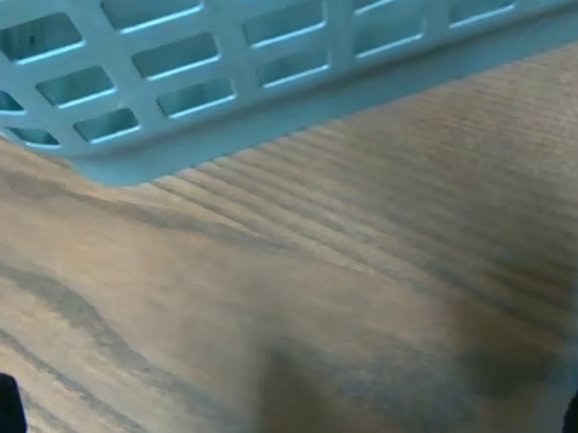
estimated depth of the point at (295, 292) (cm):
21.1
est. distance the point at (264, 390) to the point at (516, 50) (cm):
17.2
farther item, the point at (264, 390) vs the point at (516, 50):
point at (516, 50)
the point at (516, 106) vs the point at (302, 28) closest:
point at (302, 28)
